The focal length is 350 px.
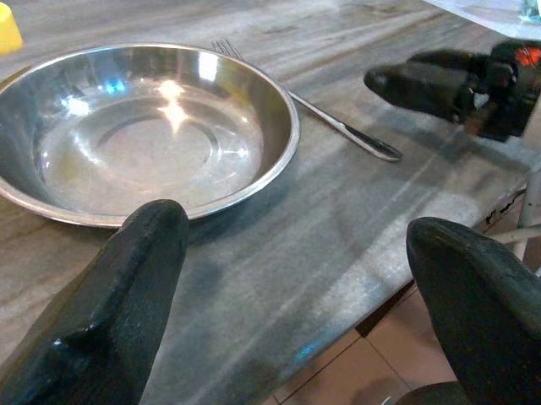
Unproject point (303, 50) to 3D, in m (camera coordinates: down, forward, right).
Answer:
(-0.139, 0.315, 0.026)

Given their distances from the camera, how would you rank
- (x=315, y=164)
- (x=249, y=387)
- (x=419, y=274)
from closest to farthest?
(x=419, y=274) → (x=249, y=387) → (x=315, y=164)

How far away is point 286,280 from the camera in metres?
0.155

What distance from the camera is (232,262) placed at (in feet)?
0.514

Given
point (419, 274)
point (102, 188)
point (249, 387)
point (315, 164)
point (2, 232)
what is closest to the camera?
point (419, 274)

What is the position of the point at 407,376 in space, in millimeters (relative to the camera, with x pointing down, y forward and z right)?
(417, 816, 317)

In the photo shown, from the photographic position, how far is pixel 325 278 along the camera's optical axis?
159mm

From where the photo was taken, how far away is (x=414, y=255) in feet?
0.314

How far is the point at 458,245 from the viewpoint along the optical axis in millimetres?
77

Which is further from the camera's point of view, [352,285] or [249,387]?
[352,285]

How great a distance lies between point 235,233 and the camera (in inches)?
6.59

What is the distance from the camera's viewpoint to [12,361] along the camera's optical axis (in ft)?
0.181

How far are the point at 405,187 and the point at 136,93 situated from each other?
0.176 m

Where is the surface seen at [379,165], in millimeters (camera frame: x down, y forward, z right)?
(-23, 218, 66)

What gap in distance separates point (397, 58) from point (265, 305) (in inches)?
11.20

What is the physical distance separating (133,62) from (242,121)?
7.9 centimetres

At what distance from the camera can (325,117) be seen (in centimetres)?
24.3

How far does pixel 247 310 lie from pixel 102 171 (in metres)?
0.107

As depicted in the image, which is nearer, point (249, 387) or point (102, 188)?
point (249, 387)

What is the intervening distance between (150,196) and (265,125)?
8.1 centimetres

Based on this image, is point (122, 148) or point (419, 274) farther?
point (122, 148)

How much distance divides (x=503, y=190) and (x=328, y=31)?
0.232 m

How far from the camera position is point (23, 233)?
0.500 feet
